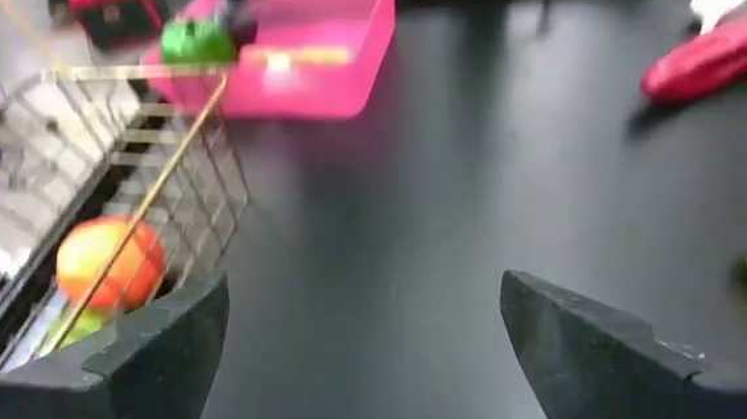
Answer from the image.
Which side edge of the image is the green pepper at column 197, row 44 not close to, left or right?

right

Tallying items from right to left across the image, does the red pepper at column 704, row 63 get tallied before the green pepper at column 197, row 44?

yes

